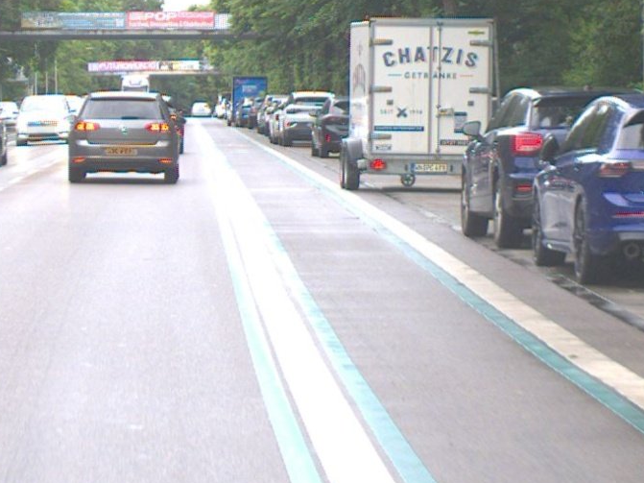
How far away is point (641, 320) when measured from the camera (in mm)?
20989

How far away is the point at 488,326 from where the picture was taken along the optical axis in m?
20.0

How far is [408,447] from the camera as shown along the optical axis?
1362cm

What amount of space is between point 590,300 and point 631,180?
2.17 m

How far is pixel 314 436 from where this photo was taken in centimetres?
1395

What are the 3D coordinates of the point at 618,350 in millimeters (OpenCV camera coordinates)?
(1662, 610, 18644)

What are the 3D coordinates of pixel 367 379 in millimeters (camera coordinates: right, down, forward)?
(224, 679, 16373)

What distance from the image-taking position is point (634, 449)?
539 inches

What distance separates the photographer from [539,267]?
1033 inches

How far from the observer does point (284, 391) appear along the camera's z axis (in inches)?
624

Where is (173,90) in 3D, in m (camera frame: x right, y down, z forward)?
(-2.32, -2.33, 51.34)

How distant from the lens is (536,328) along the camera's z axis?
65.5 ft

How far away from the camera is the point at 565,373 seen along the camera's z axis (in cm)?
1721
